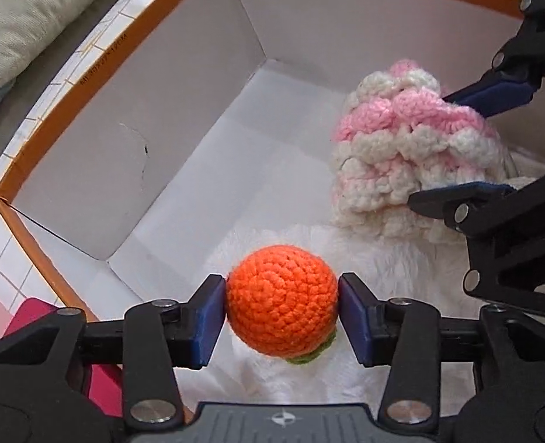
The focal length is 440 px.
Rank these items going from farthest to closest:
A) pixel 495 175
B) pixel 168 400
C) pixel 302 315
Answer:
pixel 495 175 > pixel 302 315 > pixel 168 400

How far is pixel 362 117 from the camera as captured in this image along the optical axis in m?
0.177

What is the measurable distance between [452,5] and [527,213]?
4.99 inches

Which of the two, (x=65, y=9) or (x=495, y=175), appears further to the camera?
(x=65, y=9)

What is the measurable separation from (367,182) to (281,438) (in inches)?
5.52

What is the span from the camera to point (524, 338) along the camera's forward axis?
0.273 feet

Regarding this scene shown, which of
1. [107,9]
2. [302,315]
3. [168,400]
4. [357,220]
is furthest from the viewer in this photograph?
[107,9]

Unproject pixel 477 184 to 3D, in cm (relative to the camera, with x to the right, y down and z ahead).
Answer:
(6.9, -1.2, 13.6)

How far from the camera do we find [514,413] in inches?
2.16

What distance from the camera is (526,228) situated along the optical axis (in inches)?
4.41

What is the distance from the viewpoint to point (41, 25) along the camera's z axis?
0.422 metres

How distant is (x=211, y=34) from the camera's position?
280 millimetres

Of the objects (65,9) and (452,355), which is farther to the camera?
(65,9)

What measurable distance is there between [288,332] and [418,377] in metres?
0.068

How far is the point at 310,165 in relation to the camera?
0.286m

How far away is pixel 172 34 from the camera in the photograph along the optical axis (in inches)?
10.03

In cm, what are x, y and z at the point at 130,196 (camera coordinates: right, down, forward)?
(-9.8, -1.6, 29.1)

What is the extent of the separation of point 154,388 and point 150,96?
0.232 meters

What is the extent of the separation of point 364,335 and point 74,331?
0.069 metres

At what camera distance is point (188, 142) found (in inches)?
12.24

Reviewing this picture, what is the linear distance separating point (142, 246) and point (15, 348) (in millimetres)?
226

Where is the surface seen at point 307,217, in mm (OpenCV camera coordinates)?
(22, -2, 271)

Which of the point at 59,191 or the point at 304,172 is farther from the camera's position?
the point at 304,172
